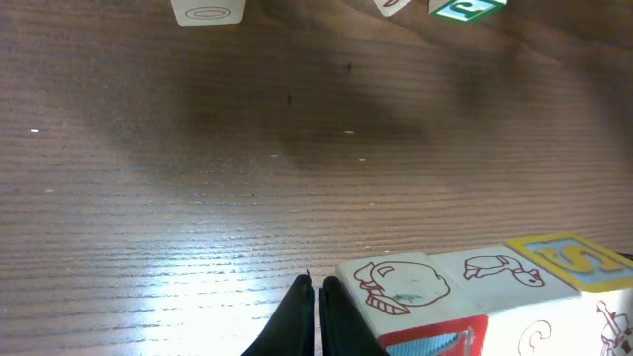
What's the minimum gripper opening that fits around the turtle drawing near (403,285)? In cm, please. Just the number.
2.4
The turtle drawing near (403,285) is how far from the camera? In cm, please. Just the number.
8.7
